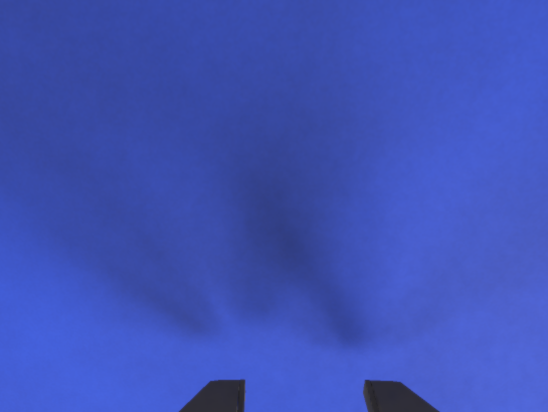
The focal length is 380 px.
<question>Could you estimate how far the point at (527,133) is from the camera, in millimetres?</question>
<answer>About 79 mm</answer>
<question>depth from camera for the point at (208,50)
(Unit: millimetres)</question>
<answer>About 75 mm</answer>
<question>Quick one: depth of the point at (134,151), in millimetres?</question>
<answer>About 84 mm</answer>
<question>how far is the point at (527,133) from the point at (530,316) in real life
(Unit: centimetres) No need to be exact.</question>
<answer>About 5 cm</answer>
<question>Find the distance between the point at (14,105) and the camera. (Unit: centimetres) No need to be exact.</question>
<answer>About 8 cm</answer>
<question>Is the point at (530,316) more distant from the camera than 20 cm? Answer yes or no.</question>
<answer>No</answer>
